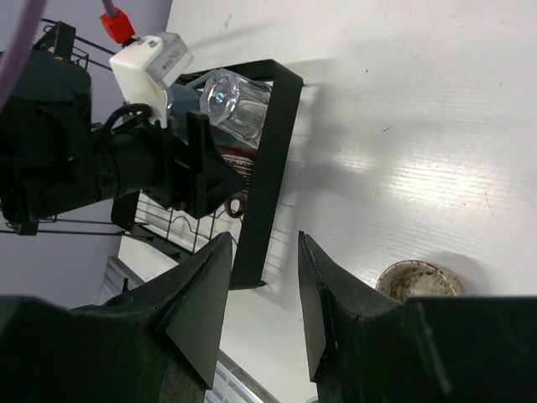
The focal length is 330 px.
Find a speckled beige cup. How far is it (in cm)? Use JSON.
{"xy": [407, 279], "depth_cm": 31.3}
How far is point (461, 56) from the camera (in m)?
0.310
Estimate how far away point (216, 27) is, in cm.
61.0
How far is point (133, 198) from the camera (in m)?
0.688
